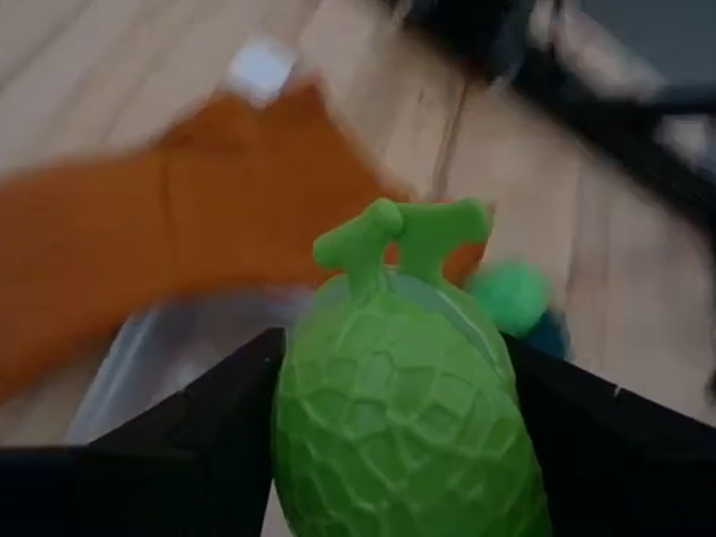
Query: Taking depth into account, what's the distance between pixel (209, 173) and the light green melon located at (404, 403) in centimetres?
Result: 18.9
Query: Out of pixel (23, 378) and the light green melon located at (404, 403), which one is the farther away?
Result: pixel (23, 378)
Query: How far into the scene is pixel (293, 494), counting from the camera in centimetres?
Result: 7.7
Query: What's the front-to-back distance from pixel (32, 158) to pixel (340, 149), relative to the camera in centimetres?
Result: 8.9
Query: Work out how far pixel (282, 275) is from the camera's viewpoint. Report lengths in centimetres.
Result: 20.1
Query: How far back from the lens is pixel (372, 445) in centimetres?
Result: 7.0
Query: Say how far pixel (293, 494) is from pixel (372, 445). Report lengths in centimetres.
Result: 1.8
